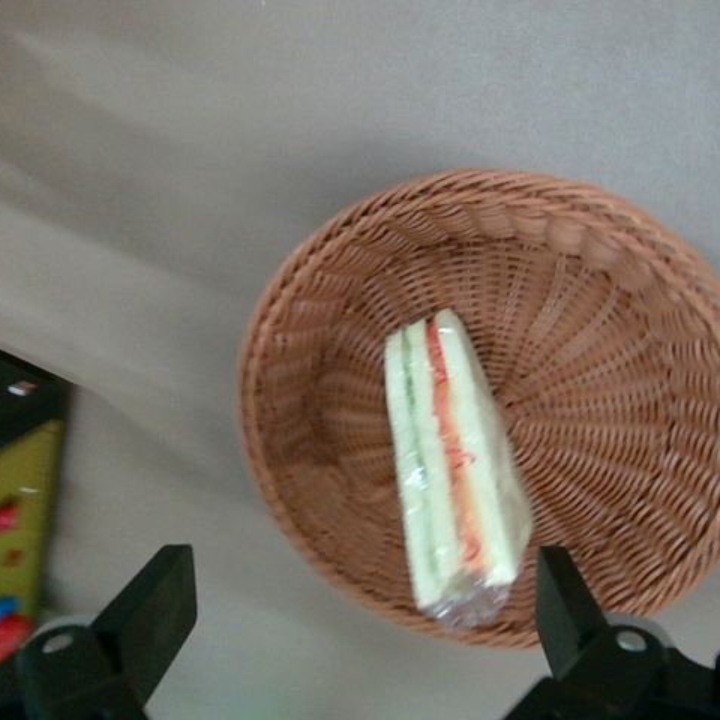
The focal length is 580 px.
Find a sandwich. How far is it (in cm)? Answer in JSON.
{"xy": [453, 464], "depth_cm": 29.1}
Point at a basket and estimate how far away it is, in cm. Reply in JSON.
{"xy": [650, 452], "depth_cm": 35.2}
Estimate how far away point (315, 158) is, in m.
0.341
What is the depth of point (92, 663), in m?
0.099
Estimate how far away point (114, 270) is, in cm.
39.4
